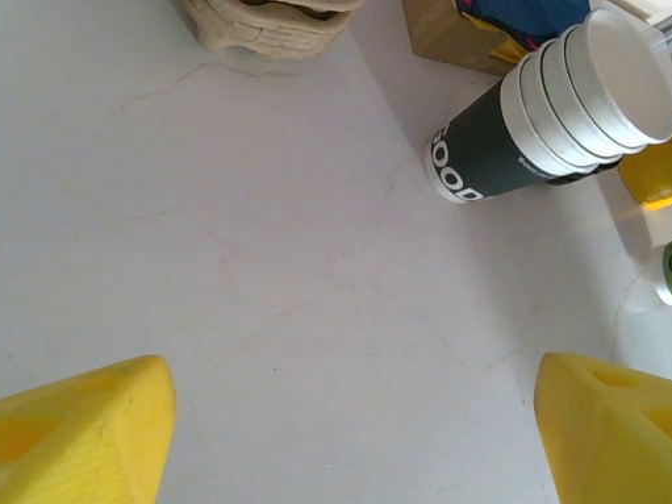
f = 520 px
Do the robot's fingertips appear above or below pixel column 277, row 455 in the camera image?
above
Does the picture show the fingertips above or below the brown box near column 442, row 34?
below
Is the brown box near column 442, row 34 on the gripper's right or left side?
right
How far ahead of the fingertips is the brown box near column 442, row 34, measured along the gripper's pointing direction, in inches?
14.6
